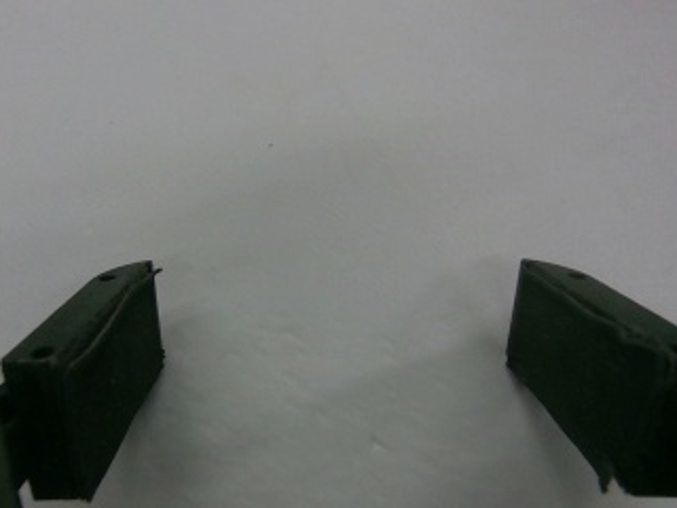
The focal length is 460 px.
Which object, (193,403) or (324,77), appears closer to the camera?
(193,403)

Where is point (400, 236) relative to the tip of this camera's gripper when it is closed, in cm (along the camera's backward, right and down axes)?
(-0.6, 1.6, -1.2)

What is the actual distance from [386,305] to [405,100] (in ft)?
0.23

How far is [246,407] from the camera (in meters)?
0.10

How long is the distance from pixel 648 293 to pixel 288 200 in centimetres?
9.2

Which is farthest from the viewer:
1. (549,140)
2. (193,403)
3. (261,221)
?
(549,140)

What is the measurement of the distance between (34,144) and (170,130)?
38 mm

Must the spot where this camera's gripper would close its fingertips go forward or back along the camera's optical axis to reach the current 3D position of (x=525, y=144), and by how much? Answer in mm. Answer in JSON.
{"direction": "forward", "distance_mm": 26}

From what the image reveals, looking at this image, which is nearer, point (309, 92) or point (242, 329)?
point (242, 329)

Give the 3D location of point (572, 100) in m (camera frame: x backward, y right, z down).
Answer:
(-0.151, 0.073, -0.048)

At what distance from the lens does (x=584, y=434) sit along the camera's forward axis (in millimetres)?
74

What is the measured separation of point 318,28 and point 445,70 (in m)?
0.05

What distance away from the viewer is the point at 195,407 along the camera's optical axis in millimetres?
94

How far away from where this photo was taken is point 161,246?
0.11 metres

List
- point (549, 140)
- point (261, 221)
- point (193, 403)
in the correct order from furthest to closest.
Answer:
point (549, 140) > point (261, 221) > point (193, 403)

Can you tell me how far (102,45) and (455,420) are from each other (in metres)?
0.15

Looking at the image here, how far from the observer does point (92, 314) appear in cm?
6.6

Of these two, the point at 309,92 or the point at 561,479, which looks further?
the point at 309,92

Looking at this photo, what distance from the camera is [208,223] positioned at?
0.12m

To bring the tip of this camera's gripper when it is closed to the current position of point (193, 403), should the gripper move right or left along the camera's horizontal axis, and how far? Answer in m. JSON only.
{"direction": "left", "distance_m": 0.031}

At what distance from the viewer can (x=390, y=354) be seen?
4.09 inches

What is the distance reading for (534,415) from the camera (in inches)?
3.95

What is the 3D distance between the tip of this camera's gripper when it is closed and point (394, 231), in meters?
0.02

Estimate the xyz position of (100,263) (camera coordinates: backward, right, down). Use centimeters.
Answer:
(-10.8, -5.8, 0.2)

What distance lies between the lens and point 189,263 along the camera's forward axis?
110 mm

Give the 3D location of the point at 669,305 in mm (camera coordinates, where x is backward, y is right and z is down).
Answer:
(-117, 79, 13)

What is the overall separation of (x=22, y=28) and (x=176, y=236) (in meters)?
0.10
